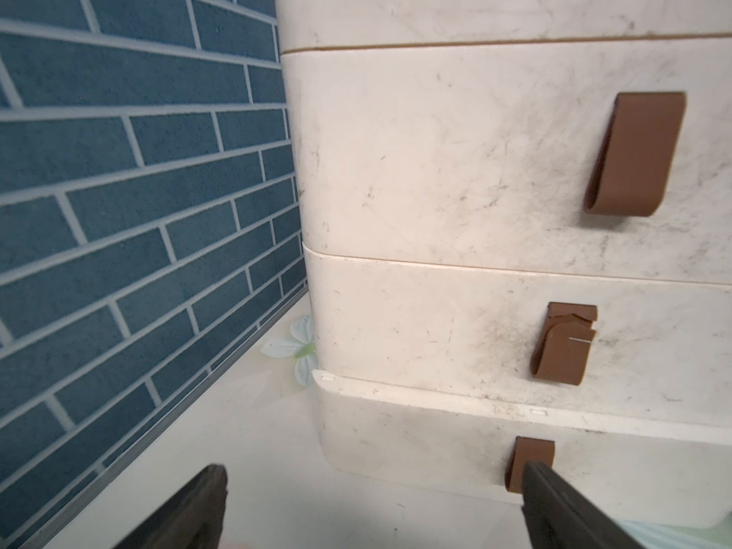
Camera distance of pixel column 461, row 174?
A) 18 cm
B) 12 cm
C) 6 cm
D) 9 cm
B)
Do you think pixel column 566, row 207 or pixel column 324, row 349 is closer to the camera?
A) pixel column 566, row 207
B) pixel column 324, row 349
A)
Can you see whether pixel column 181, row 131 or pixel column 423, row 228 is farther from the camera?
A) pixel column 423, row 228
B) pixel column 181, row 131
B)
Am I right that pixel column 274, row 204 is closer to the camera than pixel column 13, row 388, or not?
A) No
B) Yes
A)
